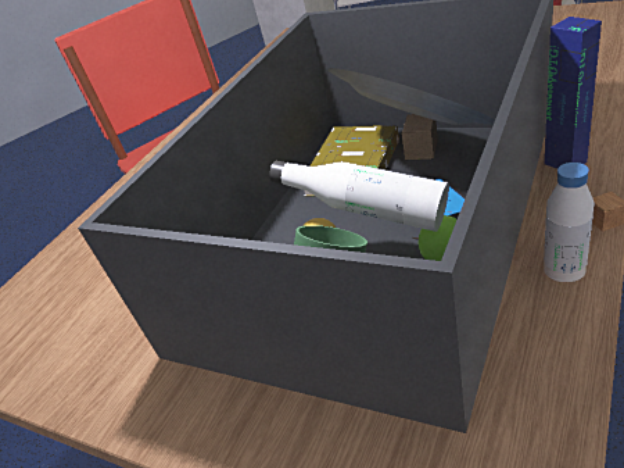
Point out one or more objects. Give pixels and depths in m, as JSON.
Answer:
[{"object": "cube", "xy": [609, 211], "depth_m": 0.710}, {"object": "box", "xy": [419, 138], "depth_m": 0.929}, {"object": "plate", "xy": [411, 99], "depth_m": 0.763}]

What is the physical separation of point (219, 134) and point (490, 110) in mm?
468

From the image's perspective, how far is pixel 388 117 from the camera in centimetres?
105.0

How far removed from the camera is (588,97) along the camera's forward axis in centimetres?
77.9

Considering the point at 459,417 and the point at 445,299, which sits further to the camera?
the point at 459,417

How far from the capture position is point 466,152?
3.084 ft

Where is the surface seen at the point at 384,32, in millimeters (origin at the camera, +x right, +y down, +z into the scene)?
(121, -333, 951)

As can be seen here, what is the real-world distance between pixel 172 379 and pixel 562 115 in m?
0.64

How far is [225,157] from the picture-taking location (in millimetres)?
806

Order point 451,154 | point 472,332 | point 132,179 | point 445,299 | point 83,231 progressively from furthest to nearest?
point 451,154
point 132,179
point 83,231
point 472,332
point 445,299

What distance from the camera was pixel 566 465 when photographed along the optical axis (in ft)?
1.65

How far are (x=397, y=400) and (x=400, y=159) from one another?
0.51 meters

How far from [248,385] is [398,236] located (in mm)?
305

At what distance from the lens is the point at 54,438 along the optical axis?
68.9 cm

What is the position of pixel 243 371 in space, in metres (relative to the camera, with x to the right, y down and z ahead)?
(-0.082, 0.163, 0.657)

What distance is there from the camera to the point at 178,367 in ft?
2.33

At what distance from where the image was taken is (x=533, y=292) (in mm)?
674
